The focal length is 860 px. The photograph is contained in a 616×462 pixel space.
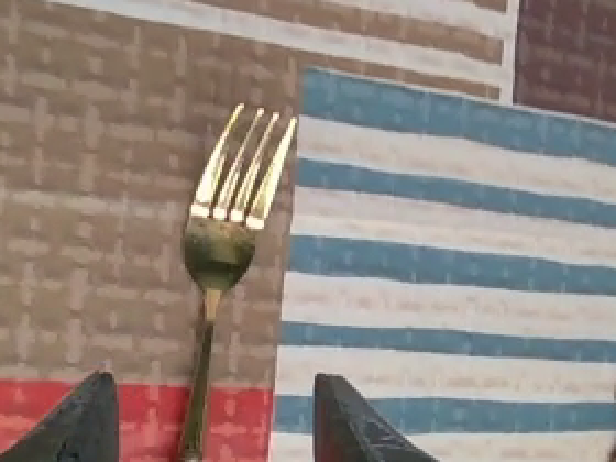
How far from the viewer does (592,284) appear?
0.331 meters

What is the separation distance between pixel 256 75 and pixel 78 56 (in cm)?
5.6

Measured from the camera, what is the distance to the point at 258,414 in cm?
27.0

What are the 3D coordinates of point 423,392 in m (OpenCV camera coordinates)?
(0.039, 0.056, 0.297)

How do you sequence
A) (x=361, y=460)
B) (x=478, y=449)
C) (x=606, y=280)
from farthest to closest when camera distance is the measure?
(x=606, y=280), (x=478, y=449), (x=361, y=460)

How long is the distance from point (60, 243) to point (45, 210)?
1.0 cm

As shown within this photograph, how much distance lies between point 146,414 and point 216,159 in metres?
0.081

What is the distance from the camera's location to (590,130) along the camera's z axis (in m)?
0.332

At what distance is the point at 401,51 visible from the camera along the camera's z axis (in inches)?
11.64

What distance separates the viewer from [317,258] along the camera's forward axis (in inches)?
11.03

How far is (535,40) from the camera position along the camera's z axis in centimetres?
32.2

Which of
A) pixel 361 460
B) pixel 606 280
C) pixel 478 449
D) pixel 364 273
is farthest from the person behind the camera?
pixel 606 280

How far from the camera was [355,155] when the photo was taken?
287mm

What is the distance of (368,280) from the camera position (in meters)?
0.288

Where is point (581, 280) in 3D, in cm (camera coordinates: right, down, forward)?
(10.1, 1.9, 32.9)

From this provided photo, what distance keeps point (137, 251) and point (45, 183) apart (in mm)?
34

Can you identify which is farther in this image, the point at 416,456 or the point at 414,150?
the point at 414,150

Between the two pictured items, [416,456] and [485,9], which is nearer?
[416,456]

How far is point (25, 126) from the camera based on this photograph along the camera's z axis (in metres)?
0.239

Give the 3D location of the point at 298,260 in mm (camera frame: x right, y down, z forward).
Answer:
(-4, 10, 277)

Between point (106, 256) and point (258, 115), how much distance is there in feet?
0.214

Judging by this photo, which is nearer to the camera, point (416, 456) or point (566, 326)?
point (416, 456)

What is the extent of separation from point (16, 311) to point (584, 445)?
21.7 centimetres
